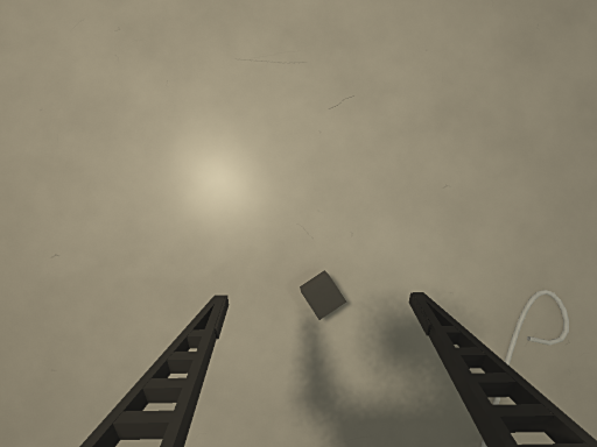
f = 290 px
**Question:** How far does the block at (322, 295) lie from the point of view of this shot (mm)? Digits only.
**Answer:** 258

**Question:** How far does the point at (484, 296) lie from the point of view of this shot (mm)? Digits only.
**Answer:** 293

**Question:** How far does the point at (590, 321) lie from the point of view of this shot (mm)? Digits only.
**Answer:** 297

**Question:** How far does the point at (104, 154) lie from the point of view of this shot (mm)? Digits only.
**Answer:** 284

